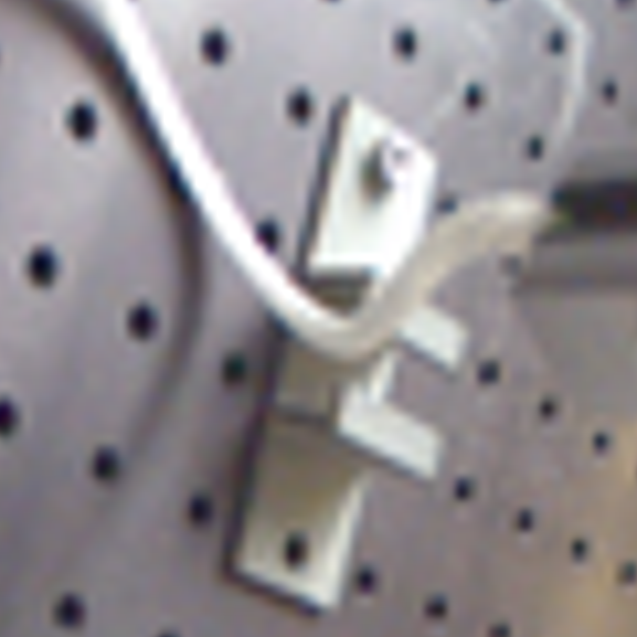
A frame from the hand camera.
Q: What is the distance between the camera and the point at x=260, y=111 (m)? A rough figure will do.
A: Approx. 0.25 metres.
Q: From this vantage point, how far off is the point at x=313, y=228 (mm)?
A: Approx. 255 millimetres.
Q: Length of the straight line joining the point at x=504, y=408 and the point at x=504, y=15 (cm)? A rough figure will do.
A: Approx. 8 centimetres.
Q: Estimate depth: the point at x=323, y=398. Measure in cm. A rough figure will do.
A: Approx. 25 centimetres.
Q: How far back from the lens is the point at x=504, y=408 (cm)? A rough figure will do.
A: Approx. 29 centimetres.
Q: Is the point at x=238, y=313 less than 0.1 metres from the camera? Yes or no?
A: No.
